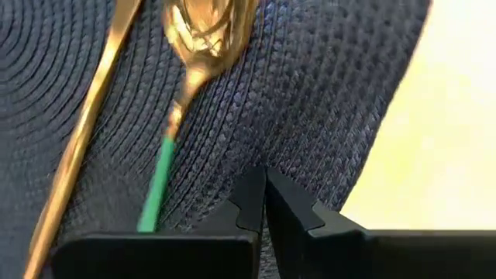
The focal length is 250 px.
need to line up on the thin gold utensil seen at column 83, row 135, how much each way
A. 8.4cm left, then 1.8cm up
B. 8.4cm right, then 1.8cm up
A.
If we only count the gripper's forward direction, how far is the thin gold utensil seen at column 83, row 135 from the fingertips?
1.0cm
